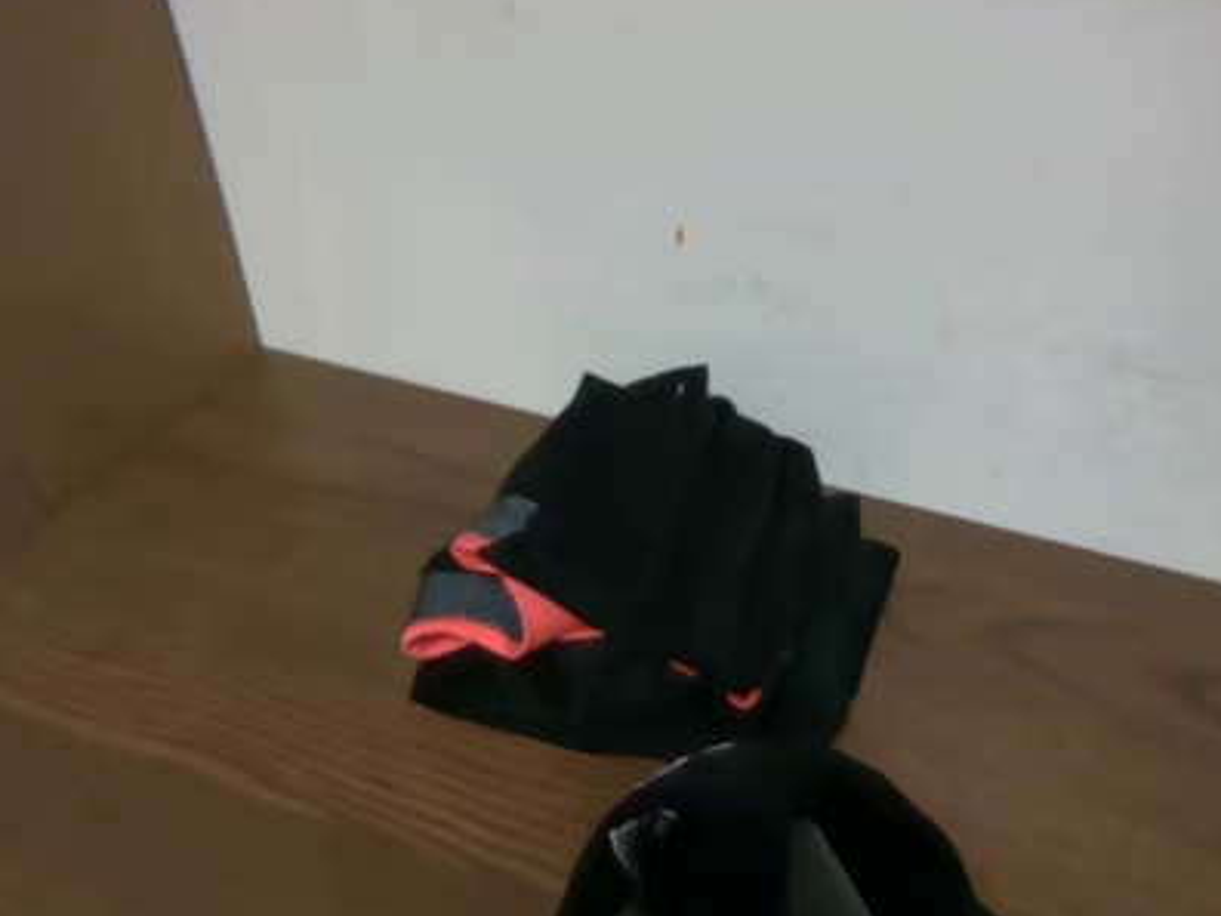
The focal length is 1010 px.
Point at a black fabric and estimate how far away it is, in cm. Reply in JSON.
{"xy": [689, 541], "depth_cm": 51.5}
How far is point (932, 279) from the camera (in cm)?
60.2
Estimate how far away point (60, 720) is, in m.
0.535
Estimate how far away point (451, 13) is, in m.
0.592
